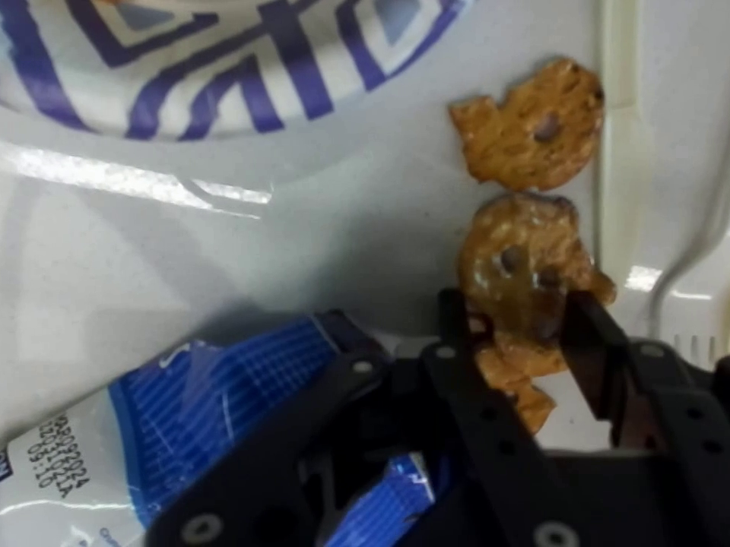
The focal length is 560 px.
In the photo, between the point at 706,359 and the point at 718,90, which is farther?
the point at 706,359

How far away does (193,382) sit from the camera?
0.134 metres

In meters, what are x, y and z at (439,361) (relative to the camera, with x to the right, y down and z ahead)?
(0.017, 0.020, 0.124)

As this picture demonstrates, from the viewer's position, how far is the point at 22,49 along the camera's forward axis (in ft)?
0.361

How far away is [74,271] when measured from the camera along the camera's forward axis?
0.523 ft

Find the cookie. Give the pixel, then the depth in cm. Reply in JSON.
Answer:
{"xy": [530, 265], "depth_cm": 15.6}

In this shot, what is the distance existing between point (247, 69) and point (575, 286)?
0.106 m

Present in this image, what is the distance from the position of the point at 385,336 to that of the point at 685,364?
8.5 cm

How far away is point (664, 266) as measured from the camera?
0.567 ft

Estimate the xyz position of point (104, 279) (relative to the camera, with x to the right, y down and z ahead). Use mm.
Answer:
(-71, 2, 161)

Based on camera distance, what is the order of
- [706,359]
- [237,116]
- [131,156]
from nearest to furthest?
[237,116] < [131,156] < [706,359]

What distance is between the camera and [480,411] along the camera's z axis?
98 millimetres

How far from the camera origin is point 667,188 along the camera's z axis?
16.4 cm

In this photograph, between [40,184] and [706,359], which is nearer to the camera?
[40,184]

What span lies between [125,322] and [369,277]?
7.1cm

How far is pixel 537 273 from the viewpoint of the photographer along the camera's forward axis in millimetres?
156

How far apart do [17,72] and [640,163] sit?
0.154m

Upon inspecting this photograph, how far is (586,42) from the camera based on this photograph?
0.148 meters
